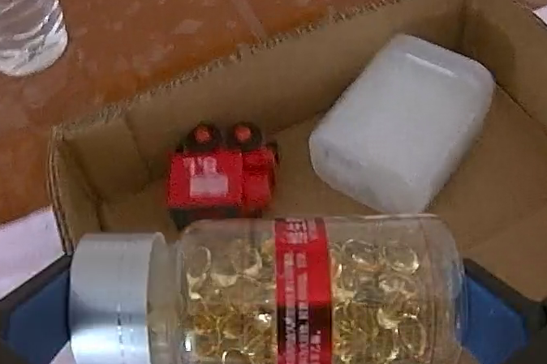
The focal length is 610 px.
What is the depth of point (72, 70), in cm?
40.4
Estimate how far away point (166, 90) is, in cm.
28.4
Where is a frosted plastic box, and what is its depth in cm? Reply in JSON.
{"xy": [407, 120], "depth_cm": 27.6}
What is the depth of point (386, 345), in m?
0.119
